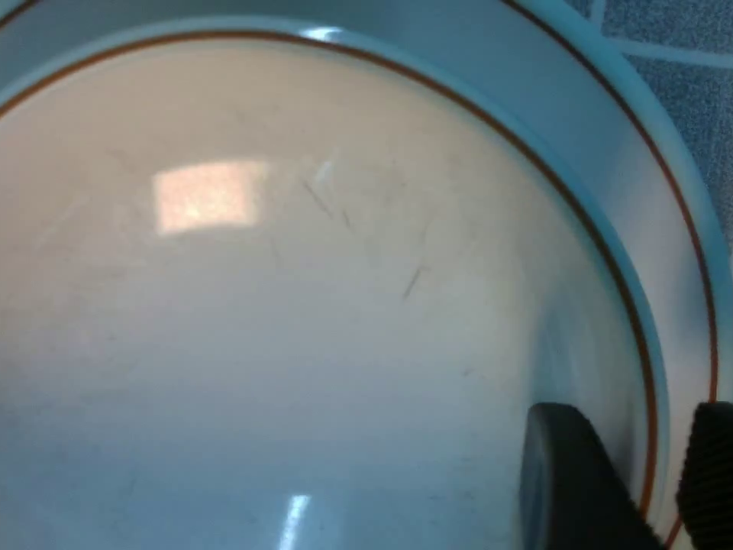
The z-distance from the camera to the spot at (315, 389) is 15.0 centimeters.
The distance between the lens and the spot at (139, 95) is 13.1 centimeters.
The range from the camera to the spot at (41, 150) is 13.5 centimeters.
